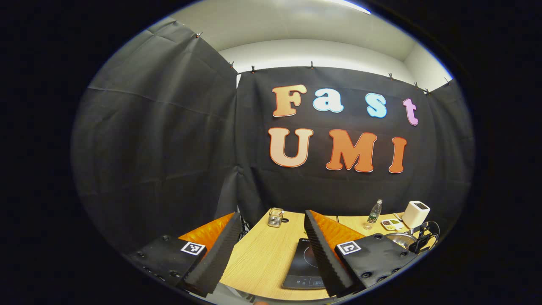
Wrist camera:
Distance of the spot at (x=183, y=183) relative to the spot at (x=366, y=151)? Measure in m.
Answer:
1.13 meters.
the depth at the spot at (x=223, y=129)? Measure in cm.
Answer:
90 centimeters.
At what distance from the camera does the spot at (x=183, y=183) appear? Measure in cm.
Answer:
56 centimeters.
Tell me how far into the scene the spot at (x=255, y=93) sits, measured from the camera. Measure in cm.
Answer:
104 centimeters.
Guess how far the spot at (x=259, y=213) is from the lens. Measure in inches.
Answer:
43 inches.
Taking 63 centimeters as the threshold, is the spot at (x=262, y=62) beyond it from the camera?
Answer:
Yes.
